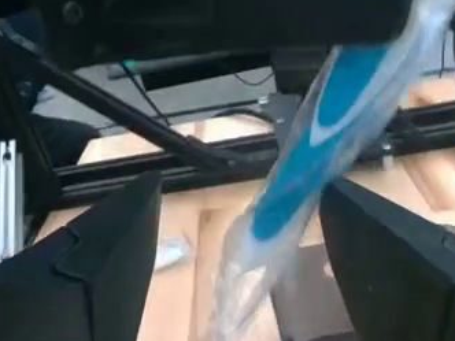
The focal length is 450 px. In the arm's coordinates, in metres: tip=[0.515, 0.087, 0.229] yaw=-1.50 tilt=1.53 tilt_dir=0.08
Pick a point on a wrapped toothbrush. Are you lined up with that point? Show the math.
Wrapped toothbrush: pixel (322, 151)
Where the gripper would land if lowered straight down: (250, 188)
Offset right in the picture ≈ 0.017 m
Offset up in the picture ≈ -0.008 m, after correcting for the viewing angle (in raw pixels, the point is above the landing spot)
Picture right, in the arm's axes = (cos(yaw), sin(yaw)) = (cos(-1.50), sin(-1.50)) = (0.071, -0.997)
Picture up, in the arm's axes = (-sin(yaw), cos(yaw)) = (0.997, 0.071)
Move = offset right × picture right + offset up × picture up = 0.017 × (0.071, -0.997) + (-0.008) × (0.997, 0.071) = (-0.007, -0.018) m
New position = tip + move = (0.515, 0.087) + (-0.007, -0.018) = (0.508, 0.069) m
Distance to move = √((-0.007)² + (-0.018)²) = 0.019 m
Lined up (within 0.02 m)? 0.019 < 0.02, so yes
